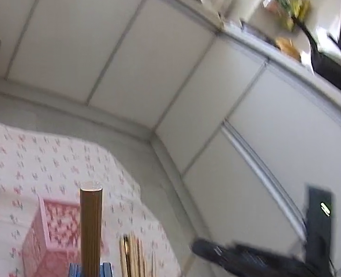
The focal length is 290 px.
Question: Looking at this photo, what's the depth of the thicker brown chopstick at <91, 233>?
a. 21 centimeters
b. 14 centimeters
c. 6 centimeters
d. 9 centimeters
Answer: d

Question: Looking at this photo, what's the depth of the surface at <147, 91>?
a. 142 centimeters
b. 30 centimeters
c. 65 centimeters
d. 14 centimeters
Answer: a

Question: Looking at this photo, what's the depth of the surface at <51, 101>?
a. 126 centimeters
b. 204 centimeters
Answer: a

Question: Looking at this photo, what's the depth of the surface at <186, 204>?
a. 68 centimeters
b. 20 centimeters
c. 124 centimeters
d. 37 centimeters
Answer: c

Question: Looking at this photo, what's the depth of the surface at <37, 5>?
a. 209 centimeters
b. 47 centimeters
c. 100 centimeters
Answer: c

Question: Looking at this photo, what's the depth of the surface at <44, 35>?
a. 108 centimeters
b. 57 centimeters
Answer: a

